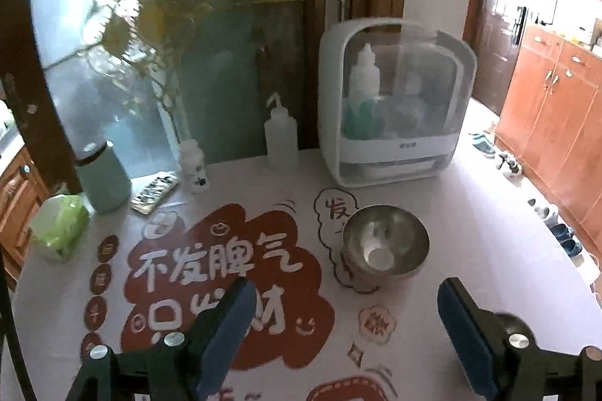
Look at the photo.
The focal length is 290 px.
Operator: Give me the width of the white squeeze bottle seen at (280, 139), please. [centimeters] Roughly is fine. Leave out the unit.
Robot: 6
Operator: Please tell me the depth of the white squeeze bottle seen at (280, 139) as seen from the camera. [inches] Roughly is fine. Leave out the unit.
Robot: 21
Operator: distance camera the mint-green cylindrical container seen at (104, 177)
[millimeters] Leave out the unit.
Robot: 427
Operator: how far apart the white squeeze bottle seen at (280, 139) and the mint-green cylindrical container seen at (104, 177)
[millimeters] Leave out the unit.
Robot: 377
